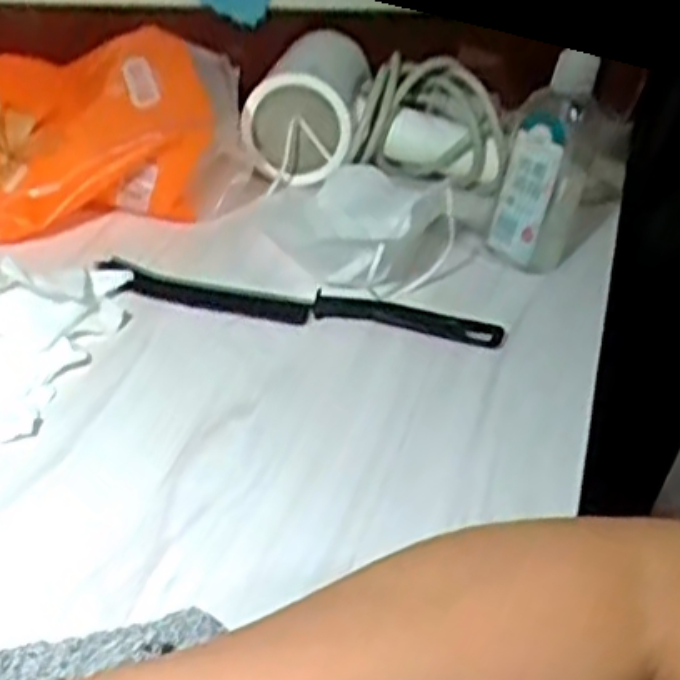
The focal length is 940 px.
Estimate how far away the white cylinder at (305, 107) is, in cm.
63.3
